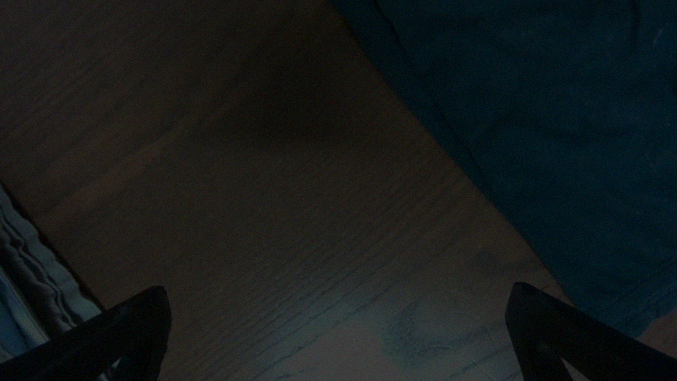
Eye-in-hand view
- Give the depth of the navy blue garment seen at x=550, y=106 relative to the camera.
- 9.0 inches.
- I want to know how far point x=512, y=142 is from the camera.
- 9.0 inches.
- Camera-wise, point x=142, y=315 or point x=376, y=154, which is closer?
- Point x=142, y=315.
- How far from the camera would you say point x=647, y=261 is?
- 8.8 inches.
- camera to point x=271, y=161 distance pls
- 9.2 inches.
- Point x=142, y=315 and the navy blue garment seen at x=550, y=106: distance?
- 10.0 inches.
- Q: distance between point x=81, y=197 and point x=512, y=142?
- 11.7 inches.
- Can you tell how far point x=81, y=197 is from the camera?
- 9.3 inches.
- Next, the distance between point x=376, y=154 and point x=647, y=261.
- 7.6 inches.
